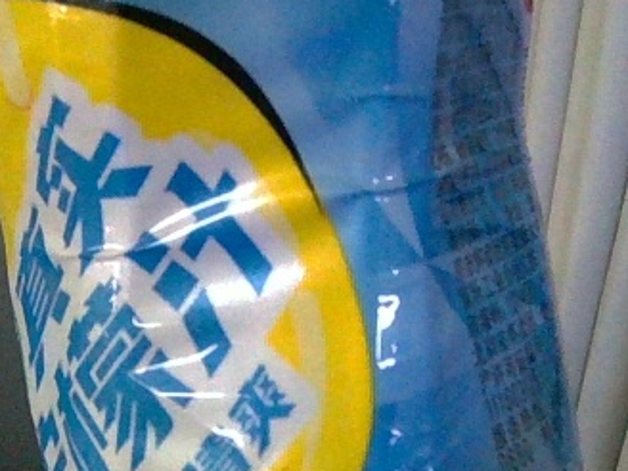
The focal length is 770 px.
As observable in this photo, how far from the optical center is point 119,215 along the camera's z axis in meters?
0.062

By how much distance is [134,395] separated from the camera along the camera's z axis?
62mm

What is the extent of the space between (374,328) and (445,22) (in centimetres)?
2.5

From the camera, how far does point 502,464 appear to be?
0.063m

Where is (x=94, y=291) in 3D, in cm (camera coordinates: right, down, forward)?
(-1.8, 0.5, 6.3)

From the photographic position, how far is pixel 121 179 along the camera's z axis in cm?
6.1

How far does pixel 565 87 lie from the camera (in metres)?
0.402

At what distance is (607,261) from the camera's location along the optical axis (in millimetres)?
419

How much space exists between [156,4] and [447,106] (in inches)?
0.94

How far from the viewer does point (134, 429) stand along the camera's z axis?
62 millimetres

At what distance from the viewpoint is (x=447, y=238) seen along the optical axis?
6.2 centimetres

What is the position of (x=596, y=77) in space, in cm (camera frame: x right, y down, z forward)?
(13.2, -7.4, 37.5)

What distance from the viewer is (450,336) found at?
2.39 inches

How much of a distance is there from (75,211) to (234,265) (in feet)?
0.047

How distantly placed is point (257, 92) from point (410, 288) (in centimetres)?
1.9

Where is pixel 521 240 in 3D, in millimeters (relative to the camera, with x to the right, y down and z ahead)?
(18, 1, 68)
